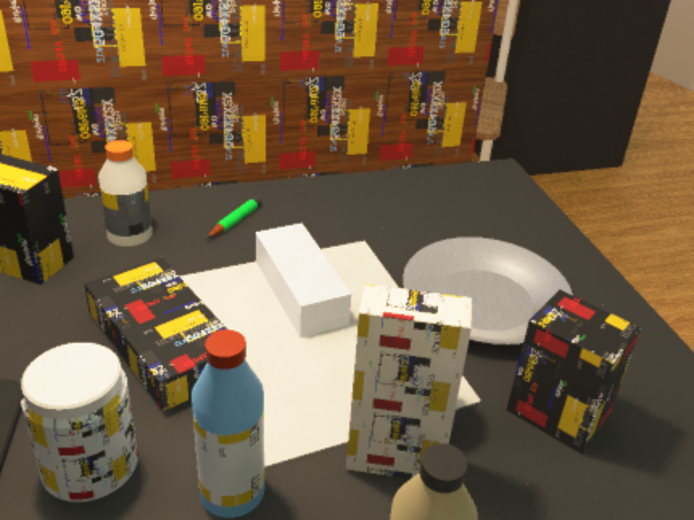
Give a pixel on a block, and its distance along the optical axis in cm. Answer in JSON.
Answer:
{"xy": [303, 280], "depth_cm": 84.5}

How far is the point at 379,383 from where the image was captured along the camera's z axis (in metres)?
0.627

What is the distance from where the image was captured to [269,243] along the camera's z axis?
35.41 inches

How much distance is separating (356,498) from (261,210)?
0.481m

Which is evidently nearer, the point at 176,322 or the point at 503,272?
the point at 176,322

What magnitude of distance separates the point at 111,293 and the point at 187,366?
143mm

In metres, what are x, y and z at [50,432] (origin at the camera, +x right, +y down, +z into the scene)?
(-0.231, 0.134, 0.604)

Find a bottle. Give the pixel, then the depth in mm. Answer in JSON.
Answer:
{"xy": [124, 197], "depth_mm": 919}

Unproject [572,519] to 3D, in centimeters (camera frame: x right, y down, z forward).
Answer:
(20.0, 23.0, 66.8)

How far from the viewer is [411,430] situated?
0.654 meters

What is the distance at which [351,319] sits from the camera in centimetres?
86.6

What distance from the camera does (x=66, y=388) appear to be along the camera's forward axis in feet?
1.992

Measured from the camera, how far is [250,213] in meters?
1.038

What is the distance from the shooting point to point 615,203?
273.5 centimetres

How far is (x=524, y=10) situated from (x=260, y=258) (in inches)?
74.91

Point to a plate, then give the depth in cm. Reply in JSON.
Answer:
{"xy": [490, 282], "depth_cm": 93.4}

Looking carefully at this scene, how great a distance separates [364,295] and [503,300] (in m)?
0.351

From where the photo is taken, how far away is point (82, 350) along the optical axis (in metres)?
0.643
